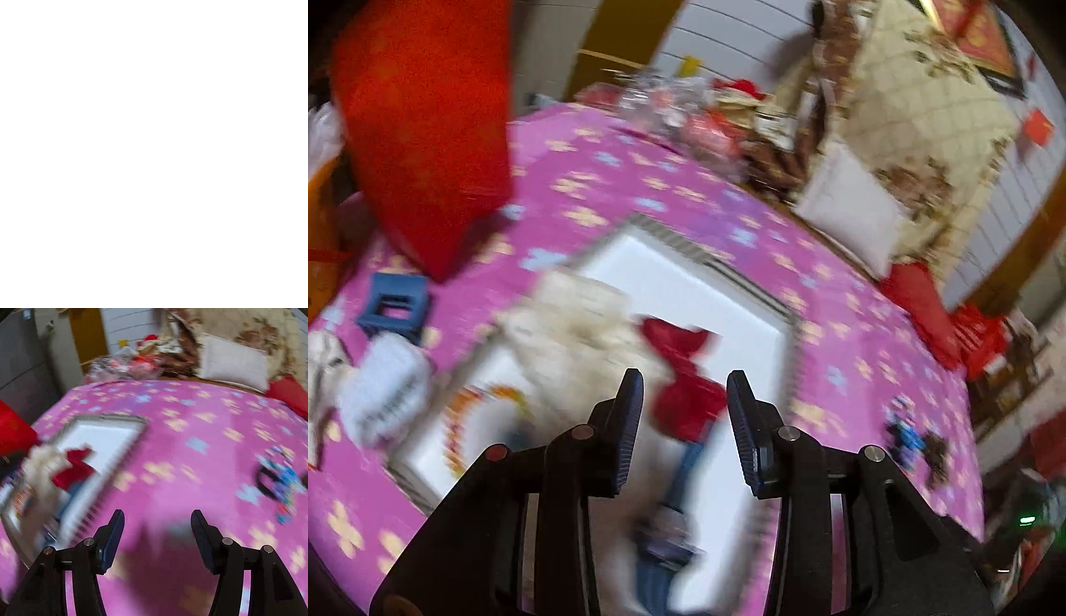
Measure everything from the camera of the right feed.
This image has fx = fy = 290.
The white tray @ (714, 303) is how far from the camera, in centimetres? 31.9
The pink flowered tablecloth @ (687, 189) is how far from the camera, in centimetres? 49.0
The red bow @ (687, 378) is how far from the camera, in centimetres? 21.8
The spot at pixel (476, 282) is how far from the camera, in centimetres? 20.6
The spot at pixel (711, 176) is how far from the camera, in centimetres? 59.0
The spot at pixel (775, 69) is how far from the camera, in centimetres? 72.6
